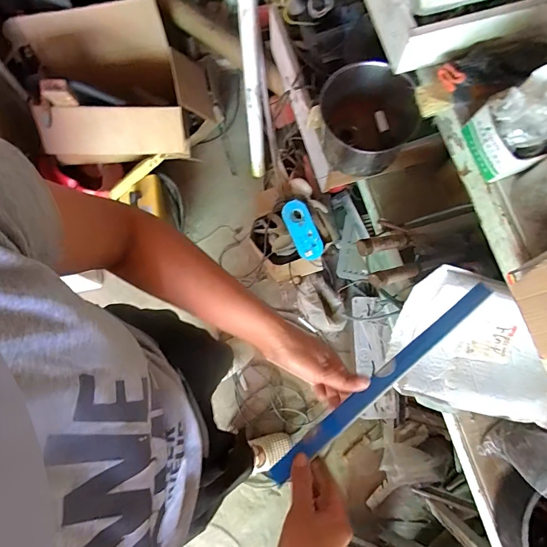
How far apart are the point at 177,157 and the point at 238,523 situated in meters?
1.23

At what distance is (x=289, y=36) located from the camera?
990mm

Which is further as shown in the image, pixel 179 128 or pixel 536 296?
pixel 179 128

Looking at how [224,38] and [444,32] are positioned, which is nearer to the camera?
[444,32]

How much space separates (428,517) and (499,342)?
87.1 centimetres

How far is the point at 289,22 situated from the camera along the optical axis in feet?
3.03

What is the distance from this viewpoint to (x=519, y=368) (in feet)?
2.18

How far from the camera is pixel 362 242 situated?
2.212 feet

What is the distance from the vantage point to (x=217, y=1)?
4.487ft

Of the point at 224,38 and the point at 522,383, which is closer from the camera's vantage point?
the point at 522,383

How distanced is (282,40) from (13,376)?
1.08m

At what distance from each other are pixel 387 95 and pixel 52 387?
2.655 feet

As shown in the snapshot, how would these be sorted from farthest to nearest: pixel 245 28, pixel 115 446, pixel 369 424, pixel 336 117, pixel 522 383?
pixel 369 424, pixel 245 28, pixel 336 117, pixel 522 383, pixel 115 446

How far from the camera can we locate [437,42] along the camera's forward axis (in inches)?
19.19

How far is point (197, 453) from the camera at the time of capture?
39.3cm

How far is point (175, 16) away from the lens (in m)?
1.25

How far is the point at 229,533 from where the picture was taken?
120.9 cm

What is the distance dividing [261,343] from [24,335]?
0.26 meters

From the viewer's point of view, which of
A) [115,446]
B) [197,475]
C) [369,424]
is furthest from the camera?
[369,424]

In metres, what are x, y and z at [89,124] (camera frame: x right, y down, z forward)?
(-0.552, -0.447, 1.121)

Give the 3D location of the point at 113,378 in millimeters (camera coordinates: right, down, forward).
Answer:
(-107, 70, 250)

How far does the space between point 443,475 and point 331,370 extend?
0.99m

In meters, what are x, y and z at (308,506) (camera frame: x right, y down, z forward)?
(0.036, 0.238, 0.381)
